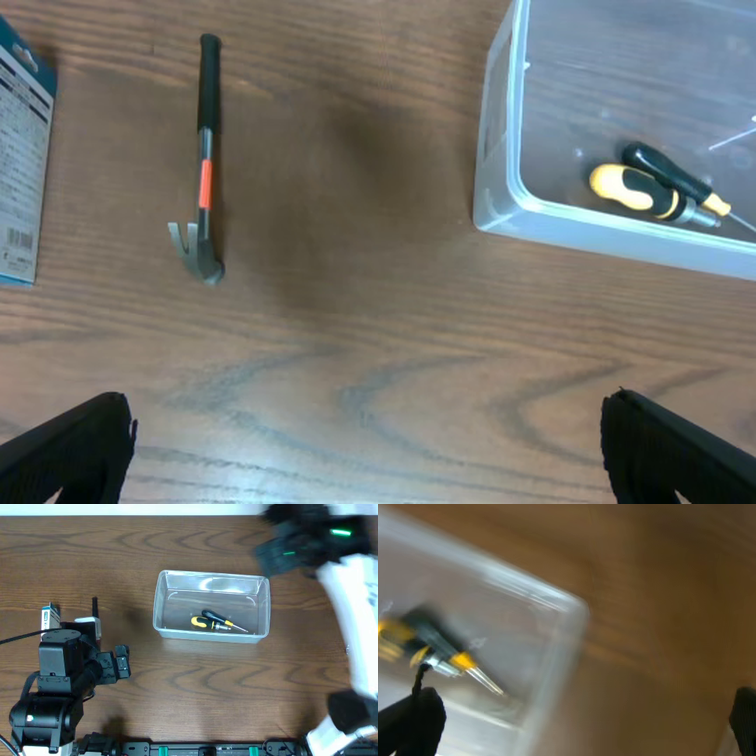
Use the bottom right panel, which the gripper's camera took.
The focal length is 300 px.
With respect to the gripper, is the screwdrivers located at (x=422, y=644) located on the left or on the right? Left.
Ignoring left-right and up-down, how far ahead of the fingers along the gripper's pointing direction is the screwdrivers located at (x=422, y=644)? 0.236 m.
